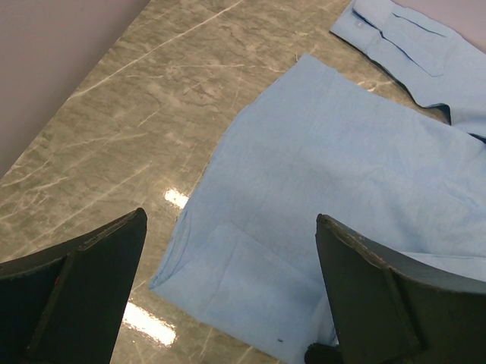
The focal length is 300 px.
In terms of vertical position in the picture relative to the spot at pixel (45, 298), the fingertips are further up.
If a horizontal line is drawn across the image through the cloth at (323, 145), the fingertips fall below it.
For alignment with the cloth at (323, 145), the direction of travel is right.
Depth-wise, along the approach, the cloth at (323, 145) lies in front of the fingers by 195 millimeters.
